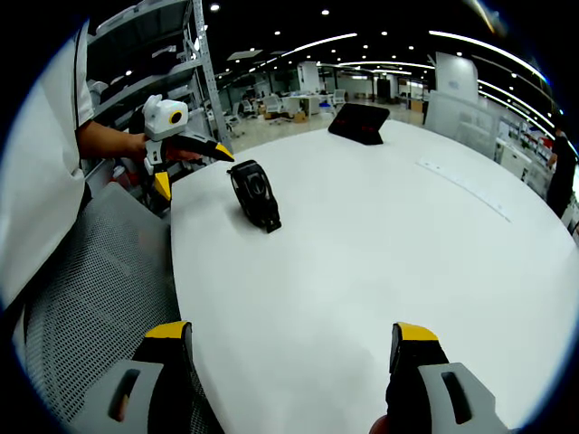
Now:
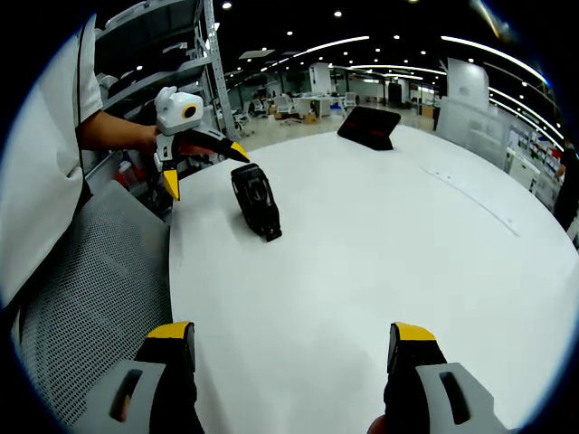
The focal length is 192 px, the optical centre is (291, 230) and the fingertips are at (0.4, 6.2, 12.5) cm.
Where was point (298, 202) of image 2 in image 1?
[294, 196]
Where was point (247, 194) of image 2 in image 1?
[247, 189]
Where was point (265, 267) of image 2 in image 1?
[264, 261]
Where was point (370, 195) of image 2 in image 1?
[364, 187]
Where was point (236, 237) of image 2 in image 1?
[236, 230]
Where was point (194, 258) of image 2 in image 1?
[198, 252]
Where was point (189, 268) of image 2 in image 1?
[190, 264]
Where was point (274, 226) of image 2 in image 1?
[273, 217]
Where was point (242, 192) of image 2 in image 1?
[241, 186]
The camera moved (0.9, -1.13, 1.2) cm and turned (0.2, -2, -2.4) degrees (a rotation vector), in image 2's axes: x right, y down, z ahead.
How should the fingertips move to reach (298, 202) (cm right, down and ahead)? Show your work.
Match in image 1: (294, 196)
Lens distortion: small
Corrected for the turn = (294, 196) rotated by (-0.2, 2, 2.4) degrees = (302, 197)
Shift in y = 197 - 202 = -5 px, too small to triangulate
Depth by eye ≈ 30.8 cm
Right of the camera ≈ 1.0 cm
Down from the camera ≈ -4.4 cm
Offset = (right, down, depth) - fingertips = (1.0, -4.4, 30.8) - (0.4, 6.2, 12.5) = (0.6, -10.6, 18.3) cm
Would the fingertips close on that exact spot? no
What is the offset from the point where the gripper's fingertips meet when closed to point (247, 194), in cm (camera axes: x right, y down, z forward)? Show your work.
Match in image 1: (247, 189)
Lens distortion: small
Corrected for the turn = (247, 189) rotated by (-0.2, 2, 2.4) degrees = (256, 188)
Shift in x = 256 - 247 = 9 px, too small to triangulate
Depth by eye ≈ 24.2 cm
Right of the camera ≈ -5.8 cm
Down from the camera ≈ -4.6 cm
Offset = (right, down, depth) - fingertips = (-5.8, -4.6, 24.2) - (0.4, 6.2, 12.5) = (-6.2, -10.8, 11.7) cm
Would the fingertips close on that exact spot? no
